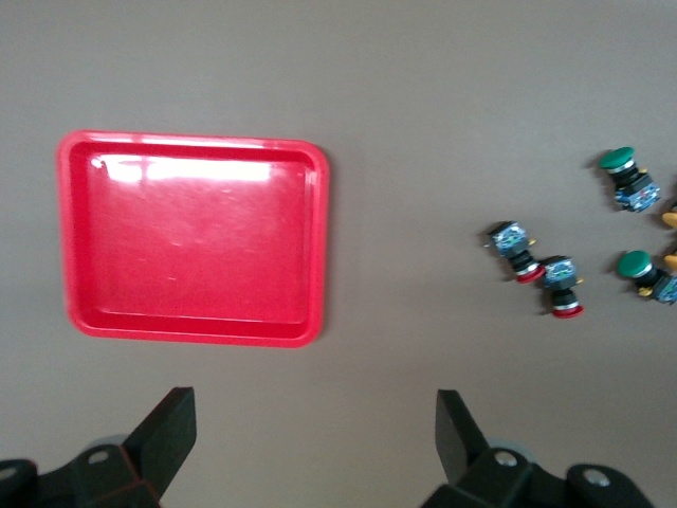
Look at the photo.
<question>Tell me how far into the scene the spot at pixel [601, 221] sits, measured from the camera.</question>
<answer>0.542 meters</answer>
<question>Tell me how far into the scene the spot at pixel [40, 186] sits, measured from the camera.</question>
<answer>0.531 meters</answer>
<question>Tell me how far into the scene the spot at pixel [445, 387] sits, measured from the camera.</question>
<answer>0.581 meters</answer>
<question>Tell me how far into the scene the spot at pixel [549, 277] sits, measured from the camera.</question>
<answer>0.530 meters</answer>
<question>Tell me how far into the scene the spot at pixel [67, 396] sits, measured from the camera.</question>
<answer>0.581 meters</answer>
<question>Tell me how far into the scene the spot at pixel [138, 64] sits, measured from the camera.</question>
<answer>0.506 meters</answer>
